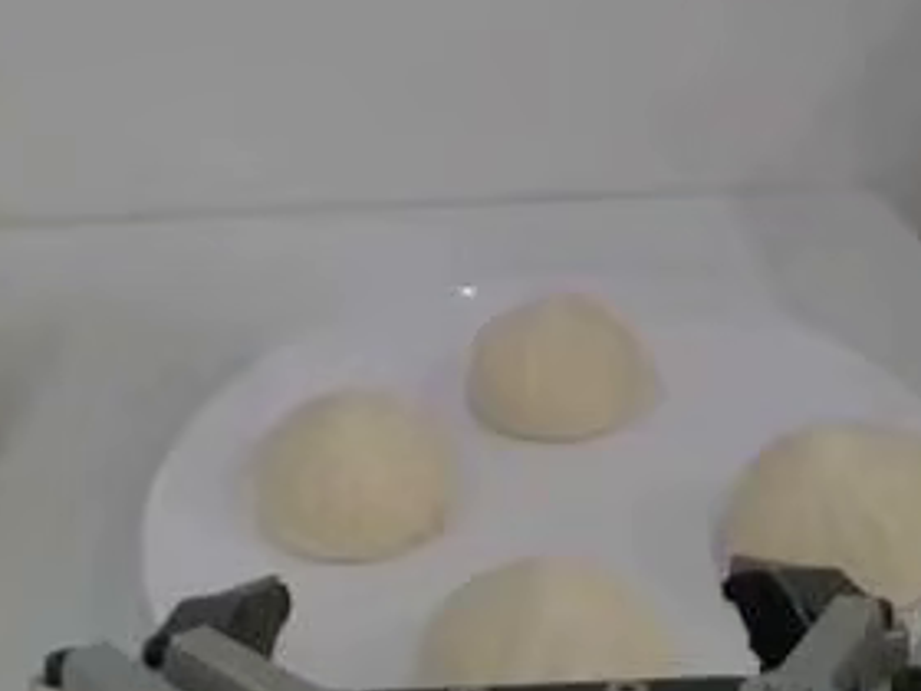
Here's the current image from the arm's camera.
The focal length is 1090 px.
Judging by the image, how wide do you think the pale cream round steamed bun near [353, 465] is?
It measures about 8.1 centimeters.
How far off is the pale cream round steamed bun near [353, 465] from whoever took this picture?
Estimated at 43.3 centimeters.
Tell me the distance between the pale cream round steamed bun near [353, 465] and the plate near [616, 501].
The distance is about 10.7 centimeters.
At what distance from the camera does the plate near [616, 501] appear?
Around 43.9 centimeters.
